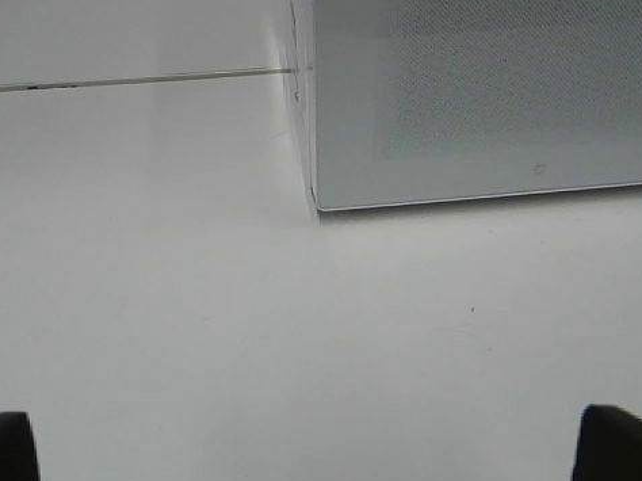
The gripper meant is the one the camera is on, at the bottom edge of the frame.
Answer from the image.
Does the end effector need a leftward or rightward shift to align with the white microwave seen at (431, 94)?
Right, as far as I can tell.

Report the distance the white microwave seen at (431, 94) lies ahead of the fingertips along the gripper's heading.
14.4 inches or so.

